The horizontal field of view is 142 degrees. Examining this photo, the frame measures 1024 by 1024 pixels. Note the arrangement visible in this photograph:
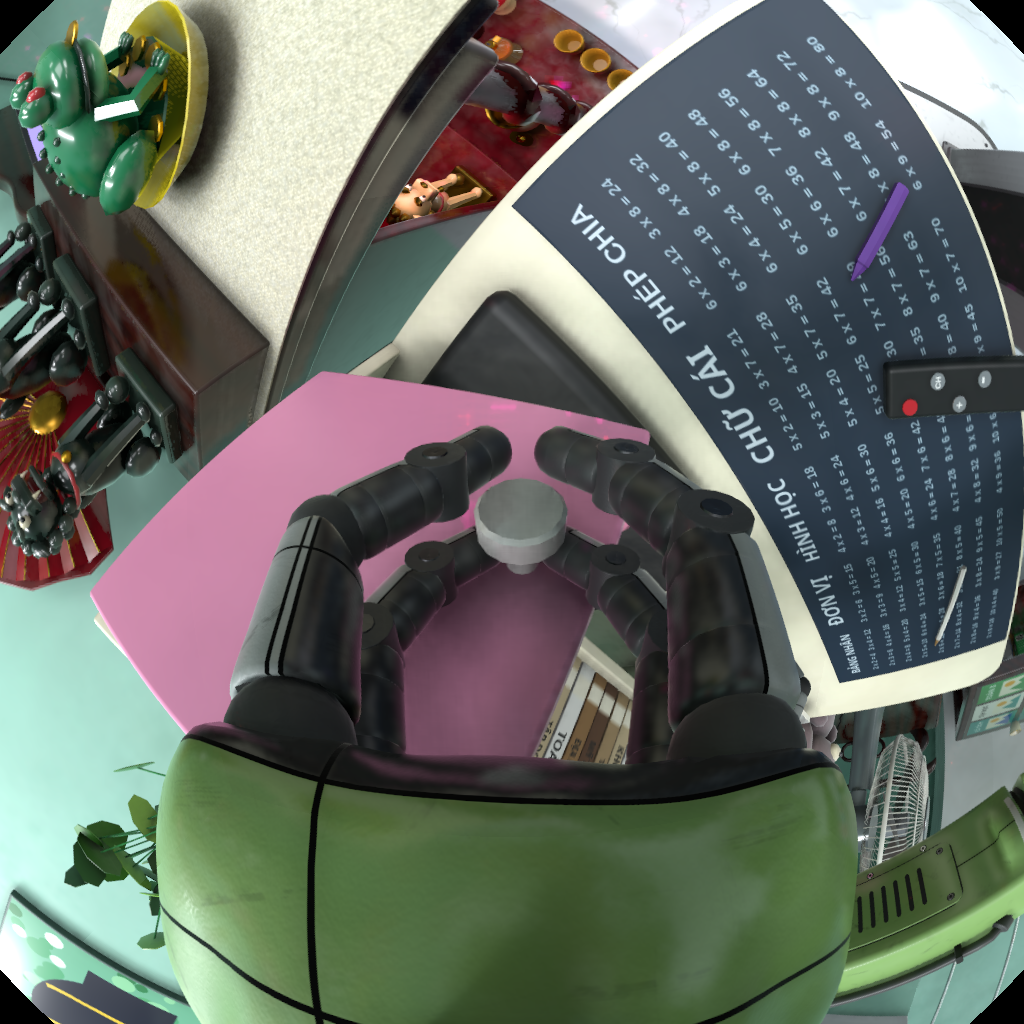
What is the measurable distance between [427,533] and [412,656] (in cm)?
5.3

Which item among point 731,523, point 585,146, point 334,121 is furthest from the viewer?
point 585,146

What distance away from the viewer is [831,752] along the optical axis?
0.52 metres

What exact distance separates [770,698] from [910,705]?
1.89 meters

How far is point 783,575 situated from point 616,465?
0.40m

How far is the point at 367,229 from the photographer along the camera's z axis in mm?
242

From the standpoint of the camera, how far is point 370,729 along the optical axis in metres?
0.07

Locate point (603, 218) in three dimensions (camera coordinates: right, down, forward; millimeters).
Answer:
(64, -206, 235)

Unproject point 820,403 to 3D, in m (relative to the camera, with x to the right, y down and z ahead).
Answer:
(0.240, -0.085, 0.252)

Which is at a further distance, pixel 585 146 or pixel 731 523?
pixel 585 146

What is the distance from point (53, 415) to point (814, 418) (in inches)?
29.91

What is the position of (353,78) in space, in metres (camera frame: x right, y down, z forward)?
(-0.077, -0.211, 0.110)

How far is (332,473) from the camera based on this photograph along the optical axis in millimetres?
193

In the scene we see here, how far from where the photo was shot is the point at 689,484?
0.09 m

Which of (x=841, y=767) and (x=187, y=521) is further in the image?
(x=841, y=767)

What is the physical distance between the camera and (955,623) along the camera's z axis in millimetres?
289

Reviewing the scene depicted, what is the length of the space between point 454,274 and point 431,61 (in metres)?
0.21

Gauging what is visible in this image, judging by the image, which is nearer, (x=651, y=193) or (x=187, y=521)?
(x=187, y=521)

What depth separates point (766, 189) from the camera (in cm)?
17.1

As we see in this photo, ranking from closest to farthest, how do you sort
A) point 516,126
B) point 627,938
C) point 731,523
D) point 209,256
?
point 627,938 → point 731,523 → point 209,256 → point 516,126

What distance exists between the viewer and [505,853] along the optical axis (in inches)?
0.92

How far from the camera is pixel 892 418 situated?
0.698 feet

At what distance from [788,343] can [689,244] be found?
0.331 ft
